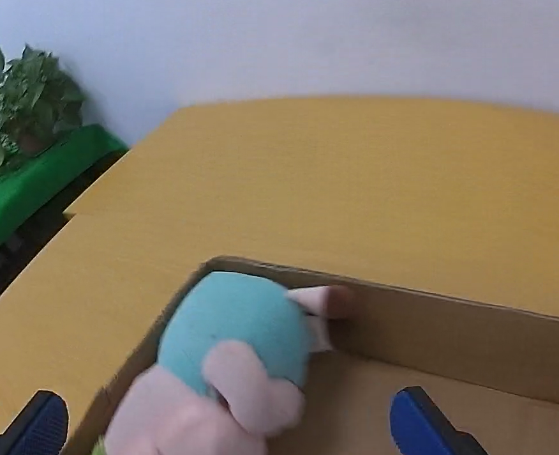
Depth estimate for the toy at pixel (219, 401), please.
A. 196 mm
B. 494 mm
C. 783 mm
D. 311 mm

A.

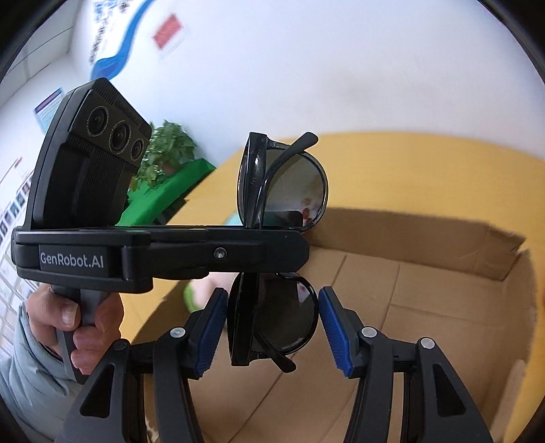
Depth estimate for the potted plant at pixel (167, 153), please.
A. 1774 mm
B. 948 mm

B.

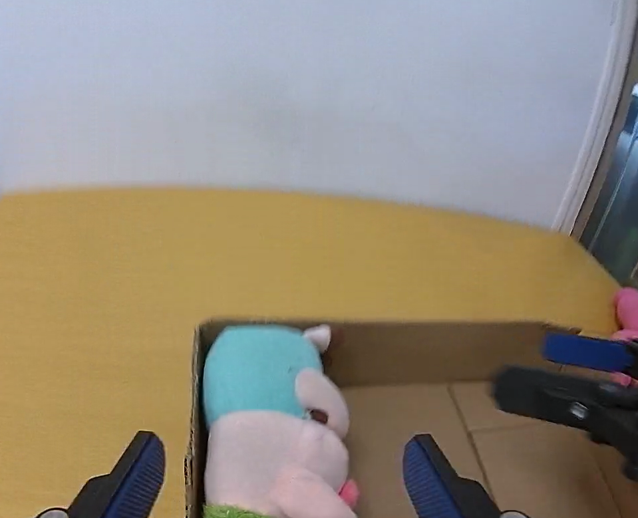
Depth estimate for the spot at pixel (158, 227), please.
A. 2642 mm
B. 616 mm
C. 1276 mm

B.

